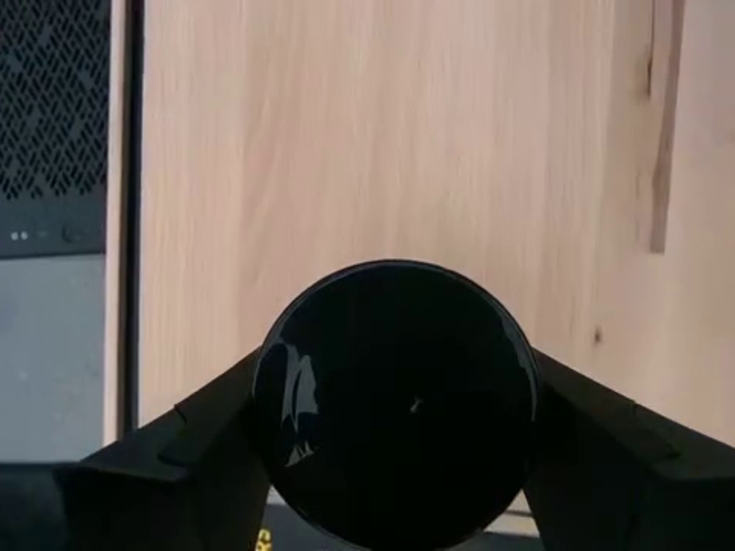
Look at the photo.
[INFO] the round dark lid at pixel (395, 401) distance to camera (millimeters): 76
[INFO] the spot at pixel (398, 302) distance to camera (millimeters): 78
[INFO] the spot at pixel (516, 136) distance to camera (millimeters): 200
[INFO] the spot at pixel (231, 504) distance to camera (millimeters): 70
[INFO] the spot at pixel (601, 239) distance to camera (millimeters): 338
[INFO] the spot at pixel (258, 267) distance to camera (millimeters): 214
